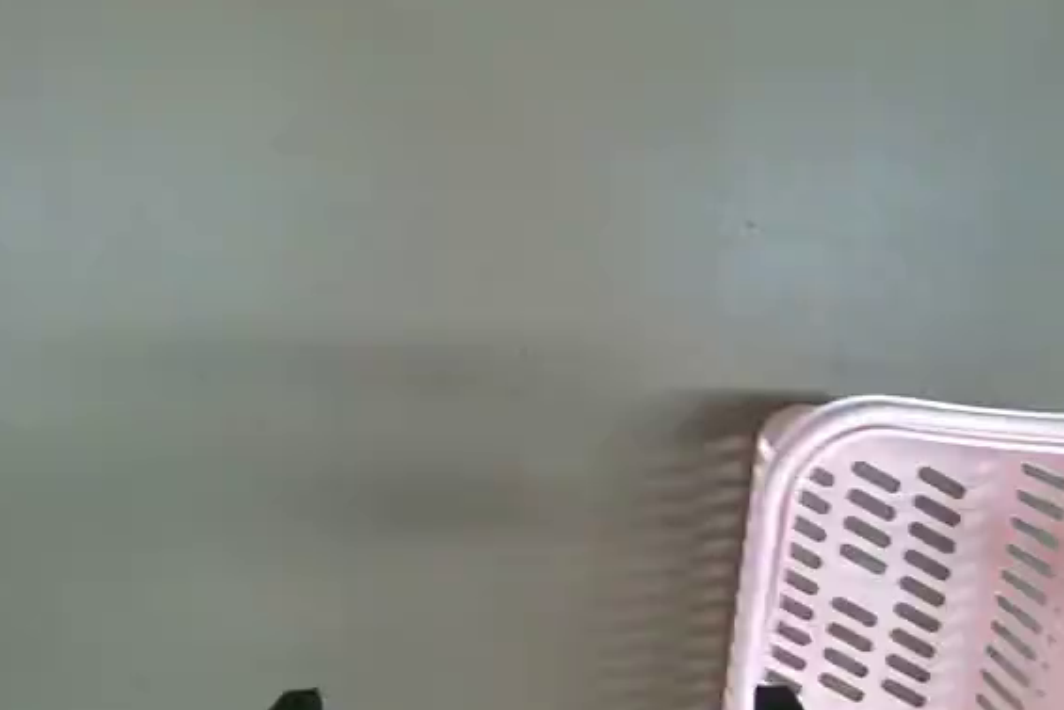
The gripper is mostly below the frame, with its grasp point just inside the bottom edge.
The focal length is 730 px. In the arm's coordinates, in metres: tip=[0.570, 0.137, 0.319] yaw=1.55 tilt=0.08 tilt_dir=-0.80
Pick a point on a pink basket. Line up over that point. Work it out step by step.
Pink basket: at (963, 592)
Going straight down, the gripper lands at: (604, 434)
Gap right in the image ≈ 0.231 m
Gap up in the image ≈ -0.101 m
Image right, in the arm's axes = (cos(yaw), sin(yaw)) = (cos(1.55), sin(1.55)) = (0.021, 1.000)
Image up, in the arm's axes = (-sin(yaw), cos(yaw)) = (-1.000, 0.021)
Move = gap right × image right + gap up × image up = 0.231 × (0.021, 1.000) + (-0.101) × (-1.000, 0.021) = (0.106, 0.229) m
Target = tip + move = (0.570, 0.137) + (0.106, 0.229) = (0.676, 0.366) m
Length of the move = √(0.106² + 0.229²) = 0.252 m
Lined up before moving (within 0.02 m)? 0.252 ≥ 0.02, so no
